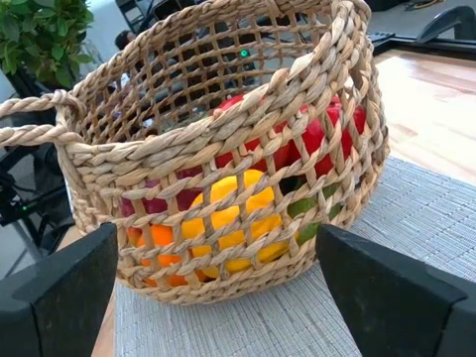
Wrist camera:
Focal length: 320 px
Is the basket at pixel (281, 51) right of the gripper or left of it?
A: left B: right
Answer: B
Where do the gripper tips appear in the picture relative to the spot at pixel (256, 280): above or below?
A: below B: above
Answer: B
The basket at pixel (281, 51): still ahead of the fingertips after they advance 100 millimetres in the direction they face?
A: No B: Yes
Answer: B
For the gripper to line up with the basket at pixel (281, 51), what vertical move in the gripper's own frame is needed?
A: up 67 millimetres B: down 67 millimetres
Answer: A
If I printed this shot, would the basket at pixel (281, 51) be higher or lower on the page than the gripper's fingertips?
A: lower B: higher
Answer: B
